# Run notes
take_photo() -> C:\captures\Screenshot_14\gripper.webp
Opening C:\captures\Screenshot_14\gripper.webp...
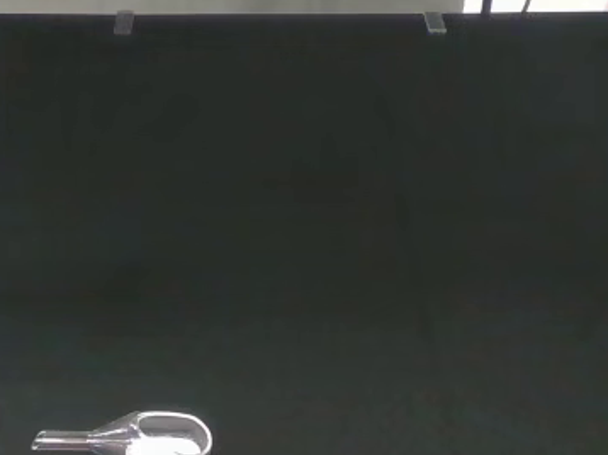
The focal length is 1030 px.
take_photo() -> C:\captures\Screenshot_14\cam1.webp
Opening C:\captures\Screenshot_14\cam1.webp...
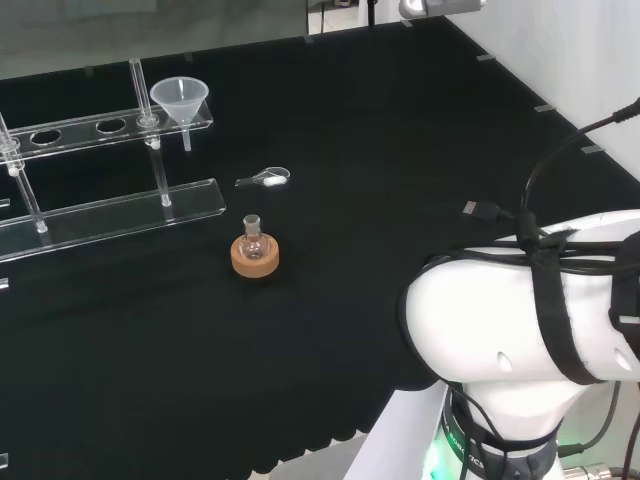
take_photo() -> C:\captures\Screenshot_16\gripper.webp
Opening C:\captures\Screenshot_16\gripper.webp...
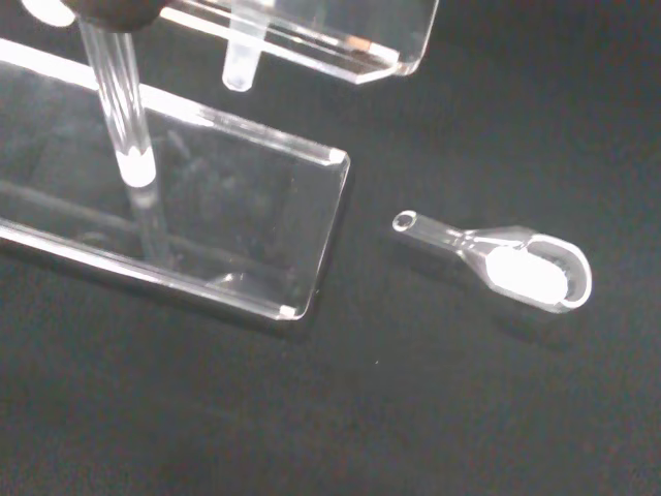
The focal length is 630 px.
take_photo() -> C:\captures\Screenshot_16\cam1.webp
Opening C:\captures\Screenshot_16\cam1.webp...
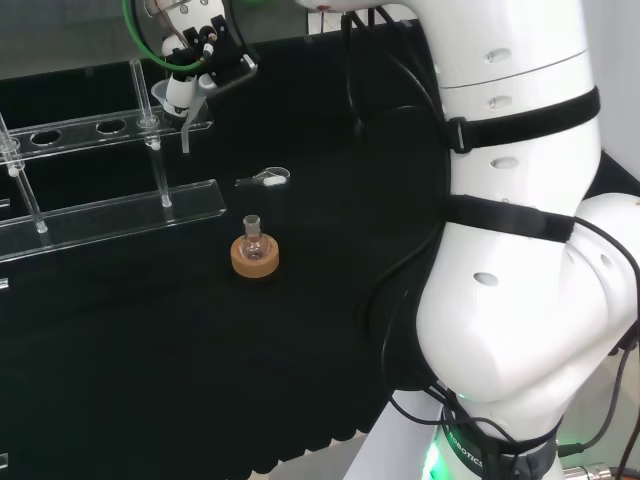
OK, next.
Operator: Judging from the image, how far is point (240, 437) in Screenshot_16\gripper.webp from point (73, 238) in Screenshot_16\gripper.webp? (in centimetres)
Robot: 12.3
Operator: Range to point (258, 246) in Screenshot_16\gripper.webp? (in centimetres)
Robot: 31.8
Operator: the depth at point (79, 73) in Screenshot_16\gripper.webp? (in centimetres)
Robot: 33.4
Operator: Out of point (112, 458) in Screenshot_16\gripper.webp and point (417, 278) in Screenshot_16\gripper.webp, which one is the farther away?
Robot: point (417, 278) in Screenshot_16\gripper.webp
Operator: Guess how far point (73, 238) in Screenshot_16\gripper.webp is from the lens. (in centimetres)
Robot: 30.3
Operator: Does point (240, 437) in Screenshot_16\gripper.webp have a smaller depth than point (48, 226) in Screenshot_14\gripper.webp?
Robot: Yes
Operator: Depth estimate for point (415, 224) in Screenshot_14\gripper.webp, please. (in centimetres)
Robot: 80.8
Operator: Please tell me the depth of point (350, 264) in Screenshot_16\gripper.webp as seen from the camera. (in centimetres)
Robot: 32.5
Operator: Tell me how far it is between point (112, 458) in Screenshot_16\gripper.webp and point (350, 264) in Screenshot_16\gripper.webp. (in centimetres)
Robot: 14.2
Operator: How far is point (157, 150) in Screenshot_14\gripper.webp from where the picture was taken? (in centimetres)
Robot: 87.0
